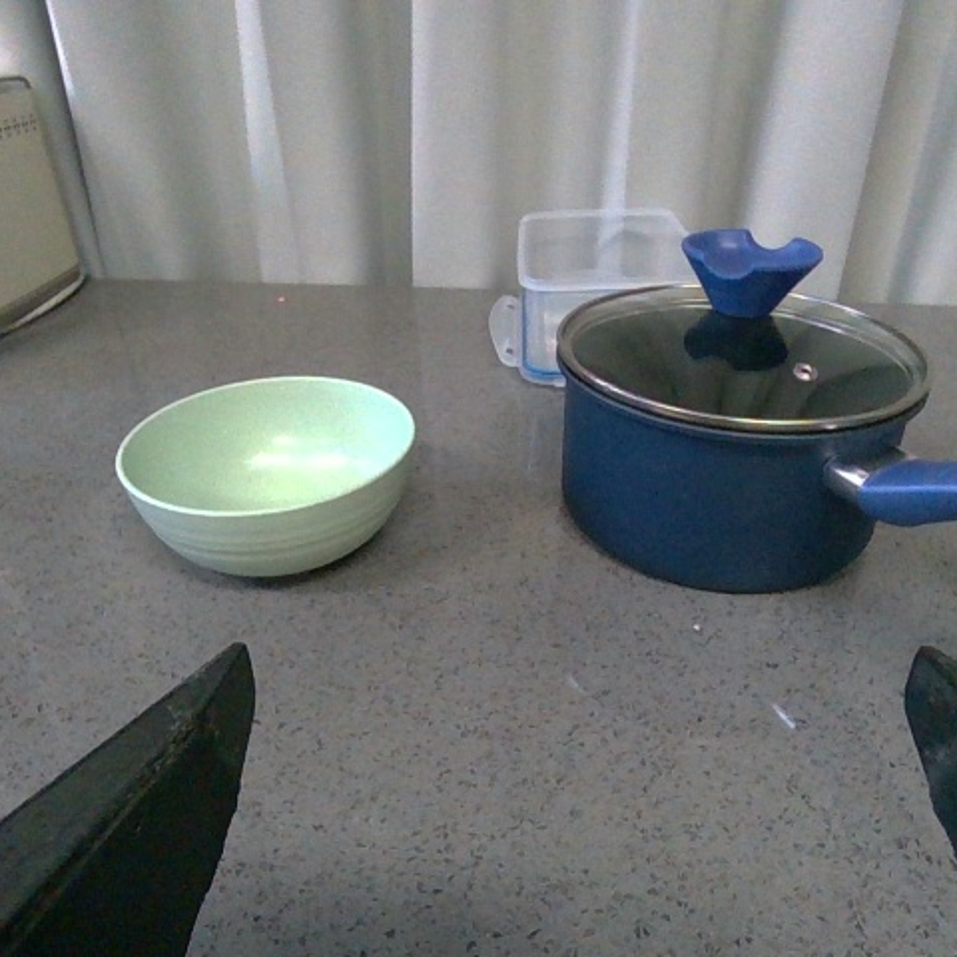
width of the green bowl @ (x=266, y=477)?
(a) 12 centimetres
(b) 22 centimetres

(a)

